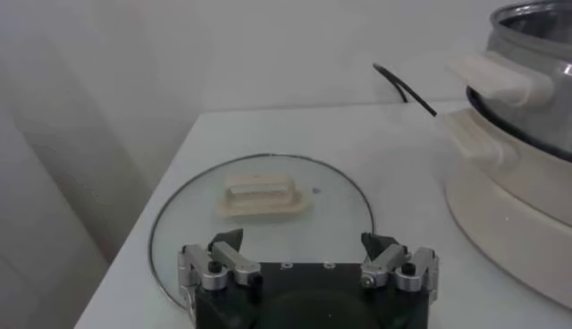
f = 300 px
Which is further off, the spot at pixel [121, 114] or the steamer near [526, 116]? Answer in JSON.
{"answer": "spot at pixel [121, 114]"}
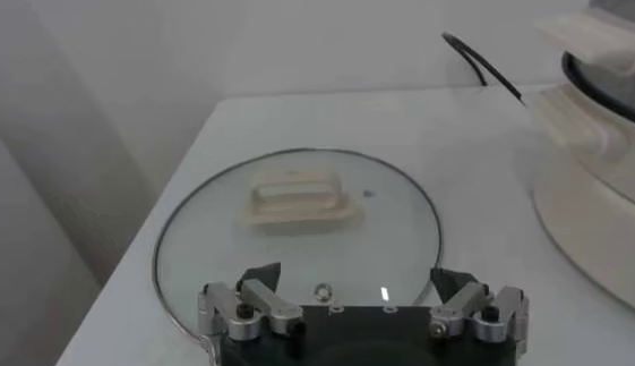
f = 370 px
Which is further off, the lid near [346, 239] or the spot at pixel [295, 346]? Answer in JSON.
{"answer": "lid near [346, 239]"}
